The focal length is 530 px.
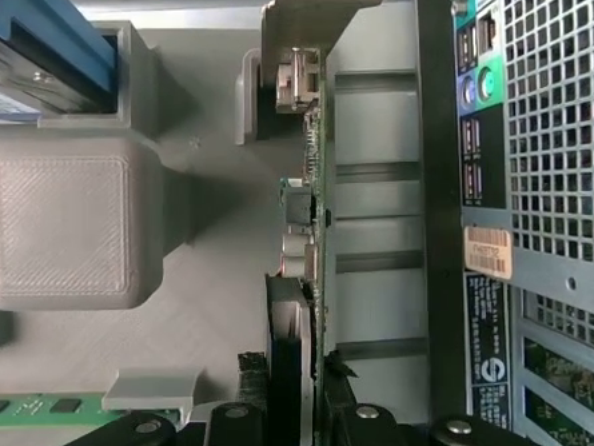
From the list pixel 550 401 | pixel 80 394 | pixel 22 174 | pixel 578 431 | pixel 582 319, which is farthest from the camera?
pixel 80 394

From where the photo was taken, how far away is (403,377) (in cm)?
23.9

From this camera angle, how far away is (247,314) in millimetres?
229

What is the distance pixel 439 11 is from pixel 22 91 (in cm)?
16.2

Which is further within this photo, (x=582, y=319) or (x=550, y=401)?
(x=550, y=401)

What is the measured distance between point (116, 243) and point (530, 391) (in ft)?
0.629

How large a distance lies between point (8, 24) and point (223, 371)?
0.166 metres

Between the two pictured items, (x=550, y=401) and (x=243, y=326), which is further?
(x=243, y=326)

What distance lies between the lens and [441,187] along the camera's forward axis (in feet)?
0.728

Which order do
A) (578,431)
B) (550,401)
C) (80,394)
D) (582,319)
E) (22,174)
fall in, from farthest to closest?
(80,394), (550,401), (578,431), (582,319), (22,174)

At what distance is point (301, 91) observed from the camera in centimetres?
14.0

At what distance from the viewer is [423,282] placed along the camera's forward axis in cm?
23.0

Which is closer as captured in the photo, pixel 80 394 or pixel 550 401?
pixel 550 401

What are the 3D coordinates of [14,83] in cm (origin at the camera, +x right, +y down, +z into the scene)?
(-7.8, -3.8, 13.8)

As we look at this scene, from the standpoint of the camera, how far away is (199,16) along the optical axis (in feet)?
0.740

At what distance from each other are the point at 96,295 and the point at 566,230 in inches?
5.05

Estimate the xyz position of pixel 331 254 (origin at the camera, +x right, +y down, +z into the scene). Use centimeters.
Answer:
(1.5, 1.4, 23.2)

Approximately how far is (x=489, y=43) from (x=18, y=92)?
0.158 metres

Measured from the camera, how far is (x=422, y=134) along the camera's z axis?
0.220m

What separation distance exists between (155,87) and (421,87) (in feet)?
0.361

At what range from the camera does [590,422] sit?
168 mm

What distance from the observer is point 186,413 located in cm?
20.4

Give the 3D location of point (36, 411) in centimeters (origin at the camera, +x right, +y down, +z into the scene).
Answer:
(-10.4, 7.5, 20.5)
